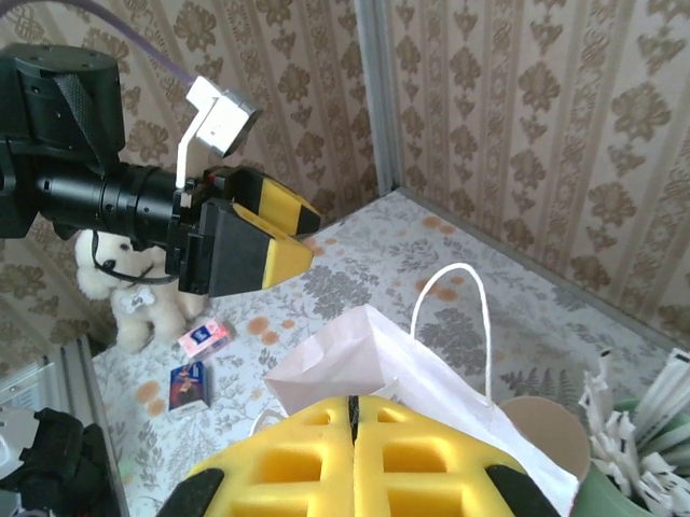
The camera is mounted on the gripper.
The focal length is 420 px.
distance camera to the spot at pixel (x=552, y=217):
69.3 cm
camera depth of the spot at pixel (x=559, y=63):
55.8 cm
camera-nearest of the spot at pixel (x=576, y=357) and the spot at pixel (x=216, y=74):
the spot at pixel (x=576, y=357)
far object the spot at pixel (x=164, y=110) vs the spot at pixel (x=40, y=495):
the spot at pixel (x=164, y=110)
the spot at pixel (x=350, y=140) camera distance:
93.2 cm
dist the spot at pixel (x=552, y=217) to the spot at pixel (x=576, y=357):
23.0 cm
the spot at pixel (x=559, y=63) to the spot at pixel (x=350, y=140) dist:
46.5 cm
